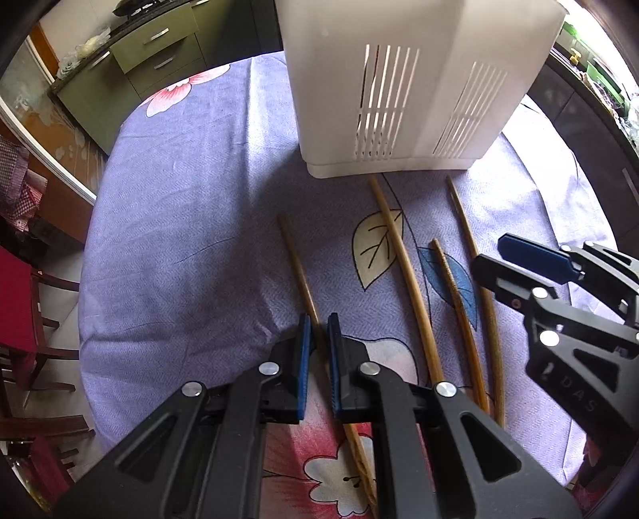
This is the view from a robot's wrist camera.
Quick one: the spot at pixel x=301, y=396 or the spot at pixel x=483, y=121, which is farther out from the camera?
spot at pixel x=483, y=121
Depth of the spot at pixel x=122, y=263 from the viewer? Measure in centimetres. Just the number.
14.7
Say the depth of the spot at pixel x=266, y=176. Measure in centimetres. Just the number.
16.1
